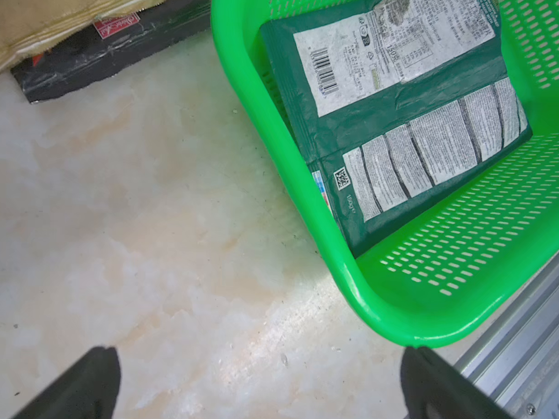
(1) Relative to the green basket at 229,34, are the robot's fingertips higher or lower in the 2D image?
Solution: Lower
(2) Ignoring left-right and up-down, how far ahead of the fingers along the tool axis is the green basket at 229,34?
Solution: Around 12.4 centimetres
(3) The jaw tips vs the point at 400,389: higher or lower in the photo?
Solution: Higher
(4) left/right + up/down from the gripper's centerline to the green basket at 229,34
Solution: 1.2 centimetres left / 7.9 centimetres up
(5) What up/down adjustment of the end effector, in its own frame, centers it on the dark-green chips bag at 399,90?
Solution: 3.5 centimetres up
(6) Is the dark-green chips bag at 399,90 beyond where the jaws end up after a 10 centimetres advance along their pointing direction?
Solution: Yes
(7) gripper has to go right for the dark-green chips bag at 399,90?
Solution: Yes
